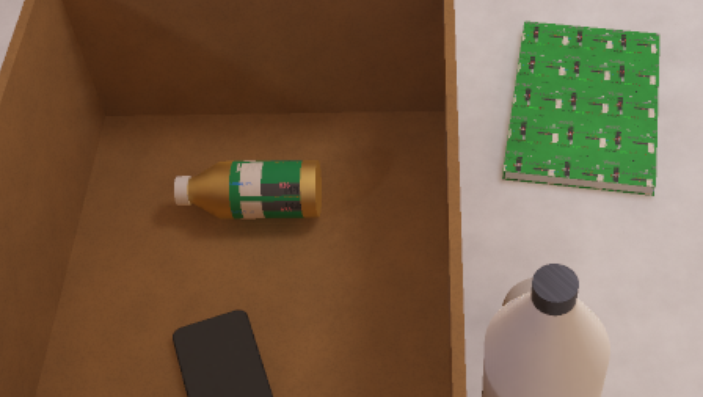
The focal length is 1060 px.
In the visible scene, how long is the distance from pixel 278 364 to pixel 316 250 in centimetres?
13.4

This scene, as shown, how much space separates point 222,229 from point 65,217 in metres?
0.15

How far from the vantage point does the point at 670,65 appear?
1.21m

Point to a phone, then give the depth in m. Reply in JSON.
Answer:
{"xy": [228, 389], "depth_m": 0.981}

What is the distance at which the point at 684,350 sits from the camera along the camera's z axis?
979mm

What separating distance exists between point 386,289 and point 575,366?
1.209 ft

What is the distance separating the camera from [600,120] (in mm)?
1147

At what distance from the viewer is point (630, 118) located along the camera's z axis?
1.15 meters

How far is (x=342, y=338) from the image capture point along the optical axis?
1015 millimetres

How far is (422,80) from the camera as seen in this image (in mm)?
1152

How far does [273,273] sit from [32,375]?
240 millimetres

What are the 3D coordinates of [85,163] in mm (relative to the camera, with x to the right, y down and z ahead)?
(-280, -37, 1150)

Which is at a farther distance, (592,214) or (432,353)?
(592,214)

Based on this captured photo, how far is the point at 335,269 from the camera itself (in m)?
1.06

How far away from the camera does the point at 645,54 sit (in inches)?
47.43

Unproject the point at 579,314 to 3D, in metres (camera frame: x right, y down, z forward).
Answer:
(0.150, 0.077, 0.689)
